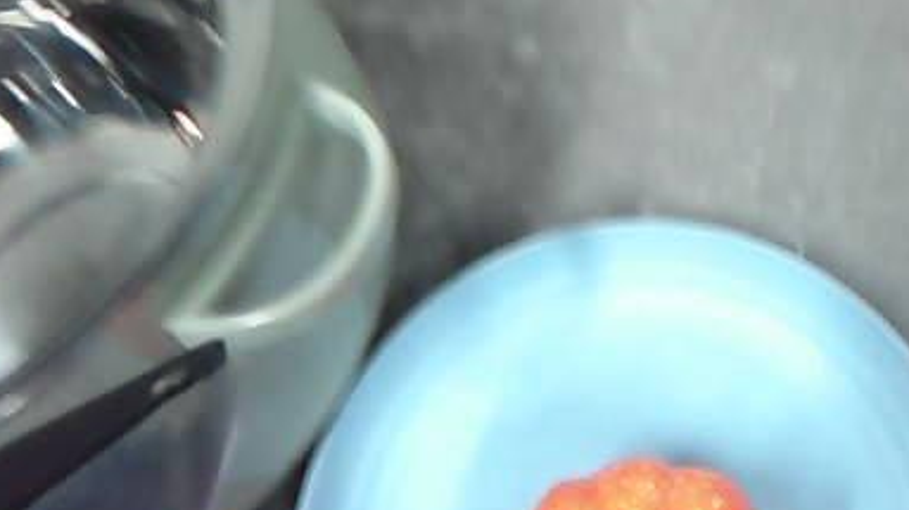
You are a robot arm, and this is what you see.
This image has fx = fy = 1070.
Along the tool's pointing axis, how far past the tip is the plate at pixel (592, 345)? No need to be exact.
about 8 in

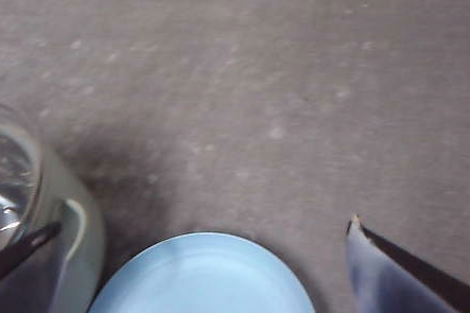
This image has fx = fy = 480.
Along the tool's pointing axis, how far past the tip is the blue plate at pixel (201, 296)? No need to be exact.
about 9 in

